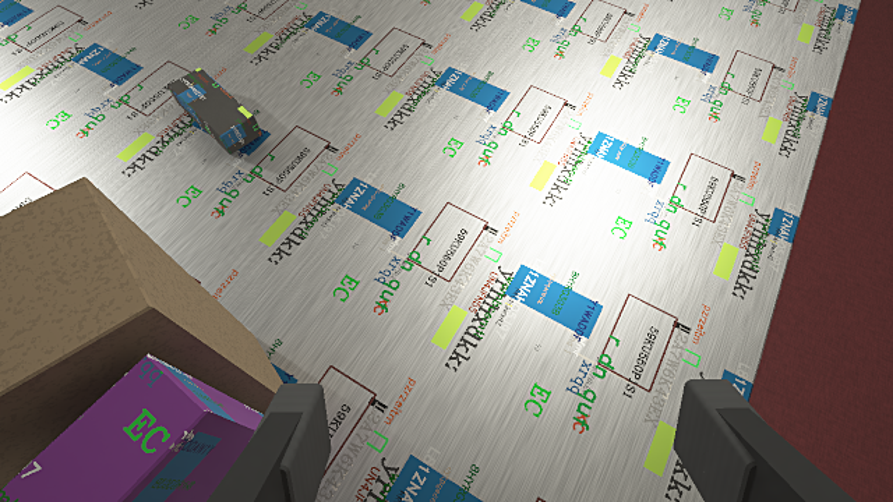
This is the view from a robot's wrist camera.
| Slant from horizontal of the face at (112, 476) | 0 degrees |
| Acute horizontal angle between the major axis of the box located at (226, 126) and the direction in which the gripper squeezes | 45 degrees |
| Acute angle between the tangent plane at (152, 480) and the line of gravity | 1 degree |
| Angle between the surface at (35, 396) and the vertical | 0 degrees |
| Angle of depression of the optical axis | 62 degrees |
